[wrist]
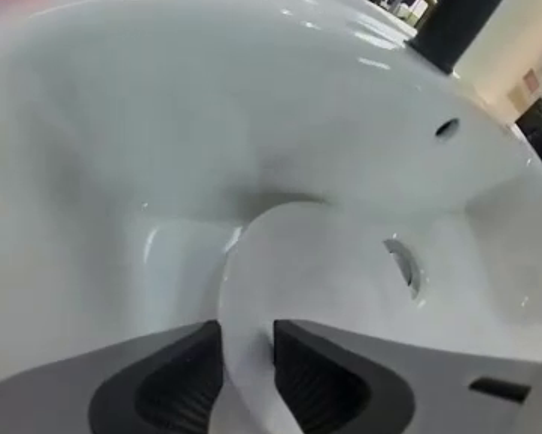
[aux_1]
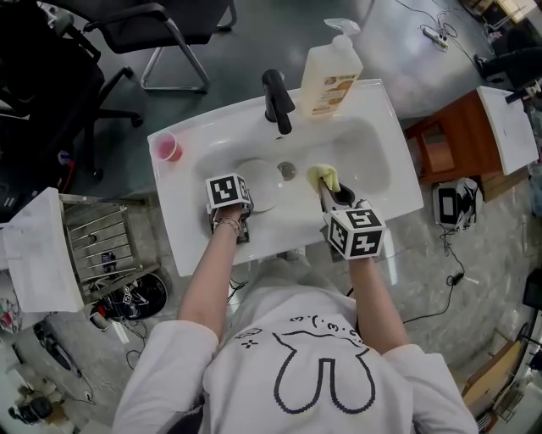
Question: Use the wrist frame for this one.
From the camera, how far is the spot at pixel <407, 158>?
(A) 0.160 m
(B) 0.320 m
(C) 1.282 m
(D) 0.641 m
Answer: (A) 0.160 m

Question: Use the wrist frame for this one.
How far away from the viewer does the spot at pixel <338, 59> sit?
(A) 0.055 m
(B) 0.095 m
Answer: (B) 0.095 m

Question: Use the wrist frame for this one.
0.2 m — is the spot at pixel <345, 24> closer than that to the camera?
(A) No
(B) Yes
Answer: (B) Yes

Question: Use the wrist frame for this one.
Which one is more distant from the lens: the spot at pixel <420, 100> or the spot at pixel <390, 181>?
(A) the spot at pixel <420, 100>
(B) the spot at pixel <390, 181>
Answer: (B) the spot at pixel <390, 181>

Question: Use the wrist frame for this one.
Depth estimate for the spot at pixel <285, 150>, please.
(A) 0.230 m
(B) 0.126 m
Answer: (B) 0.126 m

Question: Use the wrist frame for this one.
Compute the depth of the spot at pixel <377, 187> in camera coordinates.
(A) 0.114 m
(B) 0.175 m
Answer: (B) 0.175 m

